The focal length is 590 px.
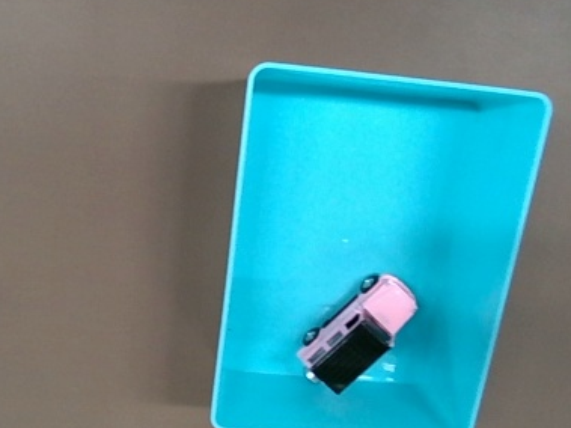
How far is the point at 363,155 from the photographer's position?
570 millimetres

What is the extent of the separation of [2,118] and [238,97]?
8.70 inches

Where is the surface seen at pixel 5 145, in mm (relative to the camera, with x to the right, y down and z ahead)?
(-263, -65, 524)

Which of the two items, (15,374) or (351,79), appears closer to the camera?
(351,79)

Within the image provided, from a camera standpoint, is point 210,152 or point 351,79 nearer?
point 351,79

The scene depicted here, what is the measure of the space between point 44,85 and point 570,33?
485mm

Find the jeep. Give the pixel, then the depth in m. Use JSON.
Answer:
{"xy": [360, 330], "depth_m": 0.551}

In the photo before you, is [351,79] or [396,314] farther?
[396,314]

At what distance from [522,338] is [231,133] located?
370 millimetres

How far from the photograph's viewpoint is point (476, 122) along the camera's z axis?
573mm

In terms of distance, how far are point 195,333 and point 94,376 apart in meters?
0.116

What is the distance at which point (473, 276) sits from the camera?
556 mm

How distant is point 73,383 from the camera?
0.579 meters

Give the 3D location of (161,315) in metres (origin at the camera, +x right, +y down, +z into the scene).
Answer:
(-0.126, 0.103, 0.577)

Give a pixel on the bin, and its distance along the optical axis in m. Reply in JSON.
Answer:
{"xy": [375, 166], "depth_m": 0.574}

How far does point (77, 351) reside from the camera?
0.573 metres

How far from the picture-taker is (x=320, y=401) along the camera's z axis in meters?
0.567

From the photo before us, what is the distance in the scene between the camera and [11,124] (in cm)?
52.1

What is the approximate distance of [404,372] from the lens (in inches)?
24.53
